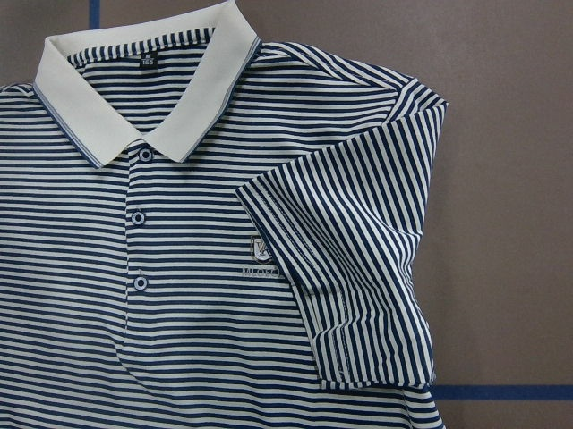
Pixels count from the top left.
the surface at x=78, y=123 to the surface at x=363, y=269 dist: 25.0 centimeters
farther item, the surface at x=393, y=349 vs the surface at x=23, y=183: the surface at x=23, y=183
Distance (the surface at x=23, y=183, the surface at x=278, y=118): 21.9 centimeters
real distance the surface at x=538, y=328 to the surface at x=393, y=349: 9.9 centimeters
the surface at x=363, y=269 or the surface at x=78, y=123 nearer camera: the surface at x=363, y=269
